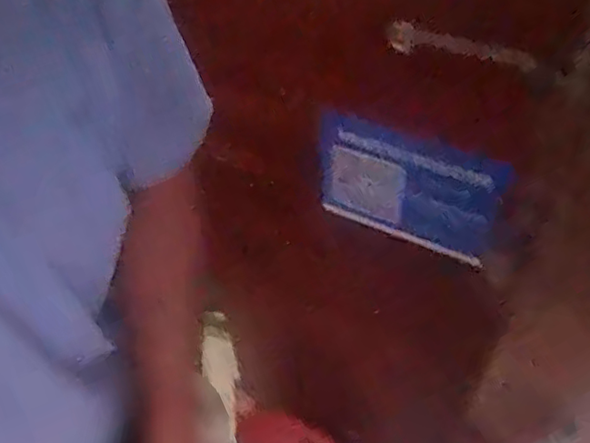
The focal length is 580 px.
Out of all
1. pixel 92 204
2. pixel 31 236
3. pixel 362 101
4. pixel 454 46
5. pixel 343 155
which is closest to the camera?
pixel 31 236

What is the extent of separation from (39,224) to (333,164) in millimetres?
393

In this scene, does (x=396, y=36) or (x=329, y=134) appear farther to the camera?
(x=329, y=134)

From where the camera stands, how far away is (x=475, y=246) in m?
0.65

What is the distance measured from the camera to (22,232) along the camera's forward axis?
0.30 meters

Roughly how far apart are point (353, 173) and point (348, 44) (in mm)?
156

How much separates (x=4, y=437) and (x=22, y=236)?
125mm

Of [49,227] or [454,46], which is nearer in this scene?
[49,227]

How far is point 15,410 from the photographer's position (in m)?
0.33

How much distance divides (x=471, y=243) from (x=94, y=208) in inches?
16.86

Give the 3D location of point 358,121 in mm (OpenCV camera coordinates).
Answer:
(66, -104, 600)

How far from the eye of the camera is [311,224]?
74.9 centimetres

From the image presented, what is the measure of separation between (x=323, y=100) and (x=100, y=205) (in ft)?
0.95

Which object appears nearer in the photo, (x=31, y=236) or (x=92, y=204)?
(x=31, y=236)

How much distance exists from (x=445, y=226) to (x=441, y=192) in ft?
0.16

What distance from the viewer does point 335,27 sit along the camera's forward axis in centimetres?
53.7

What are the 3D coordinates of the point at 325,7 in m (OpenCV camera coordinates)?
(0.027, -0.194, 0.525)

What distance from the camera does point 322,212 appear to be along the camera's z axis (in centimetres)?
73.4

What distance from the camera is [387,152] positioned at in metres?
0.61

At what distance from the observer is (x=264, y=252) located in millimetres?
765

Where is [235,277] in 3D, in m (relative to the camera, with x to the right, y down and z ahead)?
(-0.079, 0.075, 0.769)

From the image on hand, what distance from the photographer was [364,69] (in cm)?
55.8

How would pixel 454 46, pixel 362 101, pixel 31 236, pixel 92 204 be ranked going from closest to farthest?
pixel 31 236
pixel 92 204
pixel 454 46
pixel 362 101
